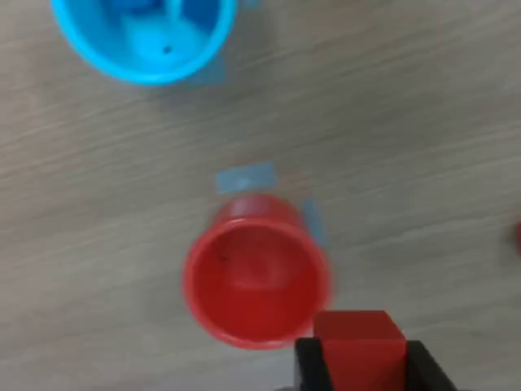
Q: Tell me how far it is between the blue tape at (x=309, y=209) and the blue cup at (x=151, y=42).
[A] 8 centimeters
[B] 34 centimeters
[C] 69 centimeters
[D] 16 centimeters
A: D
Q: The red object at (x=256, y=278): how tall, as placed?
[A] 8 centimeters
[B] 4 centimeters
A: A
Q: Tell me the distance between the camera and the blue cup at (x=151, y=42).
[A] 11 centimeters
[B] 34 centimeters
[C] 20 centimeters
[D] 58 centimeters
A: B
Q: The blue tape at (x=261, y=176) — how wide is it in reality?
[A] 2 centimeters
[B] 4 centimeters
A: A
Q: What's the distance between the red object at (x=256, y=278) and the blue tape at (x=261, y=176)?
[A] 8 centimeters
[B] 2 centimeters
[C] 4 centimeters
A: A
